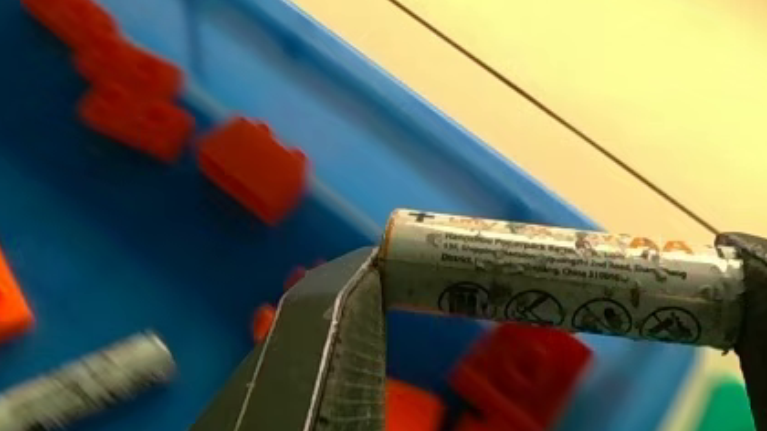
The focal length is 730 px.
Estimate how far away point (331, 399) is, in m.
0.066
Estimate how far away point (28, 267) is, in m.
0.206
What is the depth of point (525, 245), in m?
0.098
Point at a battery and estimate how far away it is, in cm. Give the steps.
Location: (565, 278)
Opposite edges: (378, 255), (741, 300)
Apparent size = √((741 - 378)² + (300 - 255)²) = 366 px
Real size ≈ 4.8 cm
Depth = focal length × real size / apparent size = 730 × 4.8 / 366 = 9.6 cm
